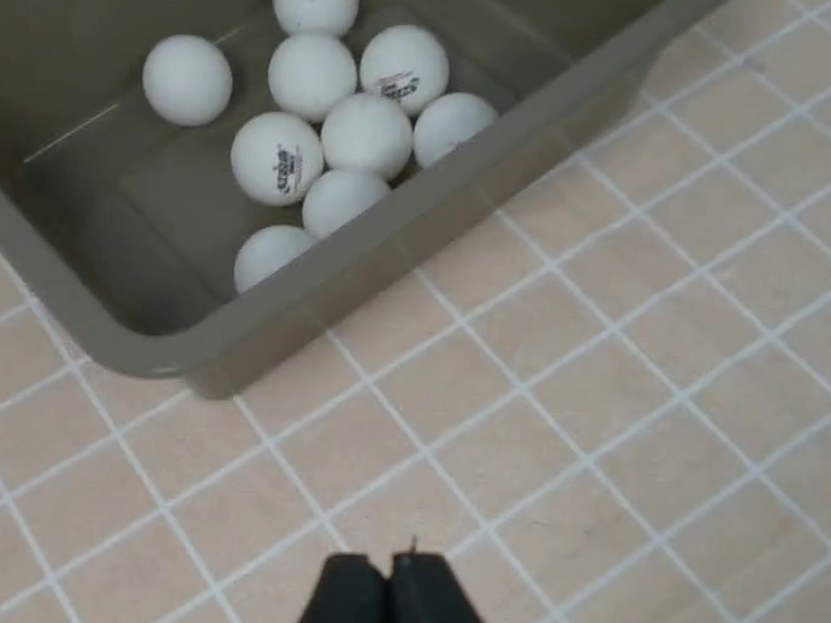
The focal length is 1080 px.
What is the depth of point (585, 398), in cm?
43.1
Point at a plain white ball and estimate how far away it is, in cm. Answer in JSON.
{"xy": [366, 131], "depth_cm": 46.1}
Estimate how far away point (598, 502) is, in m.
0.408
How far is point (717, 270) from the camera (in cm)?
45.9
